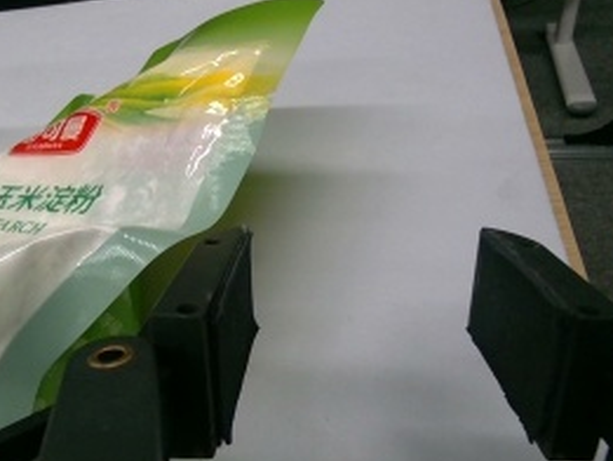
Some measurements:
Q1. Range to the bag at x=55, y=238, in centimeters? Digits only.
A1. 12.3

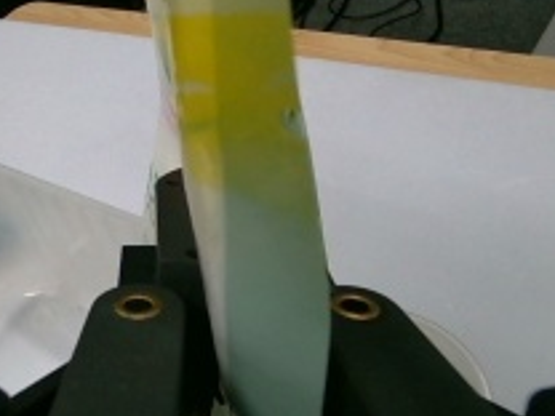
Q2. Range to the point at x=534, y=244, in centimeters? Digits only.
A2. 28.9

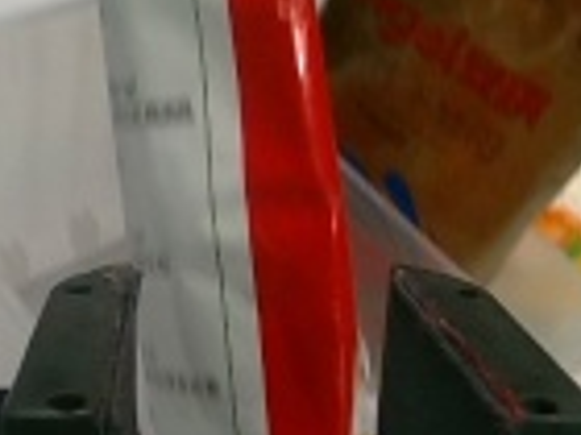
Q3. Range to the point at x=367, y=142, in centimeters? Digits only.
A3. 24.0

